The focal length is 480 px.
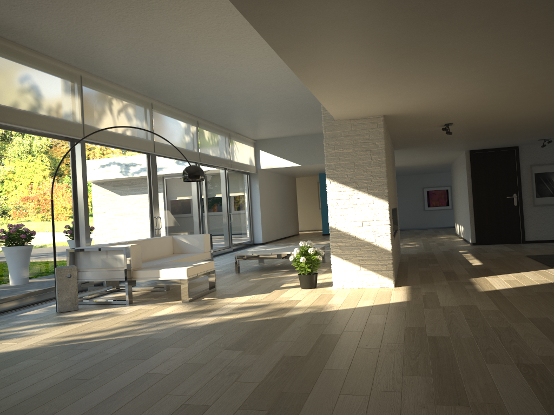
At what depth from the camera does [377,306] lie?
4.44 metres

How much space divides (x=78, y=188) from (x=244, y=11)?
4921 millimetres

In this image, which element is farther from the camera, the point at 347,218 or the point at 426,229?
the point at 426,229

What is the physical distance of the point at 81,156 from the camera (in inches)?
258

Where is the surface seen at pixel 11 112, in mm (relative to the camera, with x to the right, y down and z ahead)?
(-2992, -1005, 5399)

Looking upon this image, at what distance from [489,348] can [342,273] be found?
2.62 metres

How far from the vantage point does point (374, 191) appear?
544cm

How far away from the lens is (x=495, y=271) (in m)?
6.12

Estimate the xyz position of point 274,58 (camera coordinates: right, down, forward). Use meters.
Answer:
(-0.03, -1.98, 6.64)

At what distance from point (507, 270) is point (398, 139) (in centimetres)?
255

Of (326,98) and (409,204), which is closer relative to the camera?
(326,98)

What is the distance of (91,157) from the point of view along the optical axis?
683cm

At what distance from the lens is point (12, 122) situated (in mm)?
5402

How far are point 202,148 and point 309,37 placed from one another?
7.75m

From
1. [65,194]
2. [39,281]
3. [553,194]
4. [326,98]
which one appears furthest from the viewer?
[553,194]

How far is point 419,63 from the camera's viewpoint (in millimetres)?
3519

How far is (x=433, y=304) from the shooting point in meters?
4.37

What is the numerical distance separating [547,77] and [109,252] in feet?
15.7

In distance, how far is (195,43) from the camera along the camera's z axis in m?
5.87

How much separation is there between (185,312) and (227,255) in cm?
621

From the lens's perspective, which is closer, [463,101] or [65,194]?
[463,101]

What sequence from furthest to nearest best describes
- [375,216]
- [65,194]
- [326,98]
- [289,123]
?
[289,123] > [65,194] > [375,216] > [326,98]

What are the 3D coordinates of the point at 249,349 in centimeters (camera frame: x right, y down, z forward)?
(-19, 101, 328)
